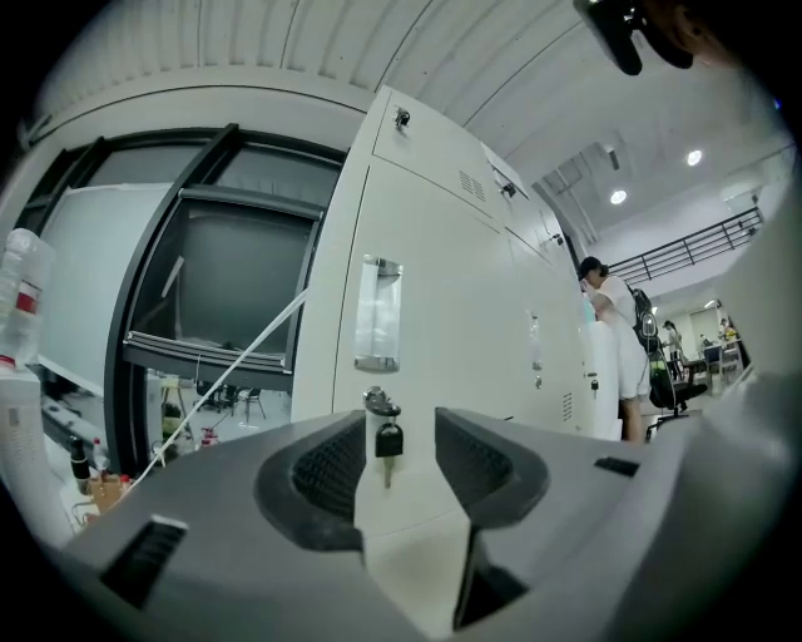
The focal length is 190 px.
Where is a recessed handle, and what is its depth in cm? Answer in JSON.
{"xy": [379, 314], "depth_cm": 17.1}
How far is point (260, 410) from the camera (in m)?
0.653
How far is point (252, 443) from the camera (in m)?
0.057
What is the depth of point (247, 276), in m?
0.760
